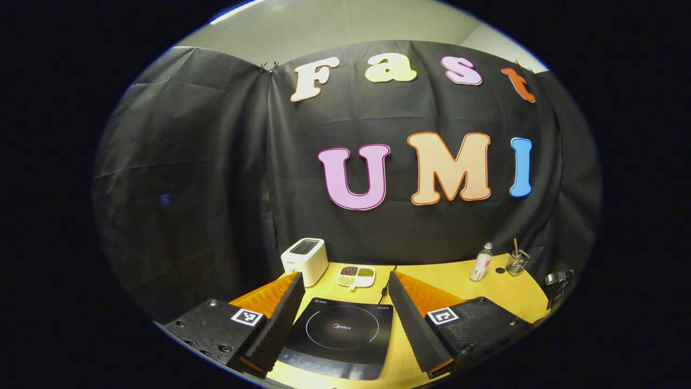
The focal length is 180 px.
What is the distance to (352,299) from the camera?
463mm

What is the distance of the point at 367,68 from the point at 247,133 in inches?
25.69

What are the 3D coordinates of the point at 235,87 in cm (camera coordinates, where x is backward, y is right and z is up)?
(-55.9, -55.7, 63.6)

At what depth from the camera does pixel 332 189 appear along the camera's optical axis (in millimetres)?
669

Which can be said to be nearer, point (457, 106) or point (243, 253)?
point (457, 106)

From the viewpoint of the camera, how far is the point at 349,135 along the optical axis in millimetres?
623

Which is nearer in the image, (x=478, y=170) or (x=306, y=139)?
(x=478, y=170)

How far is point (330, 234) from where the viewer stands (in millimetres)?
706

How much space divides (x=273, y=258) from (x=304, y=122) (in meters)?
0.757

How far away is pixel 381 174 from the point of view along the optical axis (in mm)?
600

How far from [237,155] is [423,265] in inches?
38.18

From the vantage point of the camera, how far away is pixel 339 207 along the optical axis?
26.60 inches

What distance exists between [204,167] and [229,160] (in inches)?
5.01

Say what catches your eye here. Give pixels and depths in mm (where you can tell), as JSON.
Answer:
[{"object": "white toaster", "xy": [305, 260], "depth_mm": 508}, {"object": "counter", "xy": [459, 278], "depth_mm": 489}, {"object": "clear plastic bottle", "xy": [481, 261]}, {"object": "cooktop", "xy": [340, 337]}]

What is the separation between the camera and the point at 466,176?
523 millimetres

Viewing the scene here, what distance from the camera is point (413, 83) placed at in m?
0.521

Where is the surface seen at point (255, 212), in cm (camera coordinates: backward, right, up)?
(-72.8, -41.8, -7.5)
